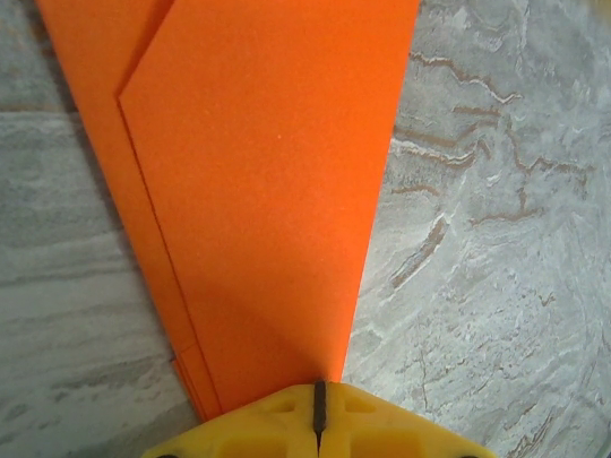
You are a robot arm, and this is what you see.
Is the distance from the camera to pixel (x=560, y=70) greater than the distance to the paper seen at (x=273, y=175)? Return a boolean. true
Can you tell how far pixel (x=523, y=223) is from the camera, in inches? approx. 5.7 in
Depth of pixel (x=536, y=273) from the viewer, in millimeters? approx. 159 mm
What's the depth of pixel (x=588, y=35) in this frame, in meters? approx. 0.152 m
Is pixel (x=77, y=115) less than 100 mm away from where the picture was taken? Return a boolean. true
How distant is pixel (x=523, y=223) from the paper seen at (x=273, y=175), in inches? approx. 4.2 in
